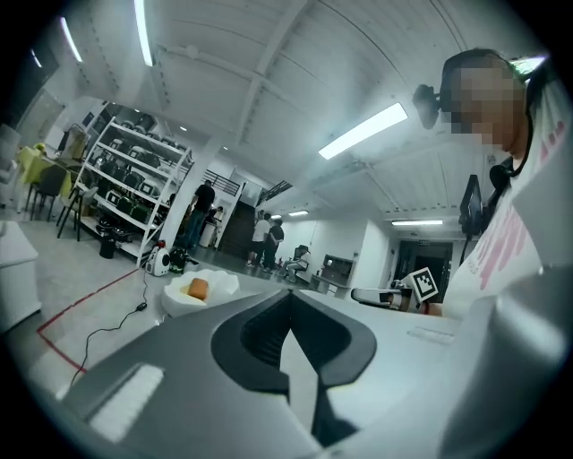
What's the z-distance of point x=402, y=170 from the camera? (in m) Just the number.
1.80
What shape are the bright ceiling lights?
They are long, narrow rectangles.
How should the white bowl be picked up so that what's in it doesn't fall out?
Keep it level and lift gently
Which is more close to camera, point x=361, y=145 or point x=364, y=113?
point x=364, y=113
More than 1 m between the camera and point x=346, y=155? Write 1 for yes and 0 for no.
1
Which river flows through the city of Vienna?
The Danube
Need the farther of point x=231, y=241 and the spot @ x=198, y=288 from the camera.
point x=231, y=241
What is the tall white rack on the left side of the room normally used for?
Storing things on shelves
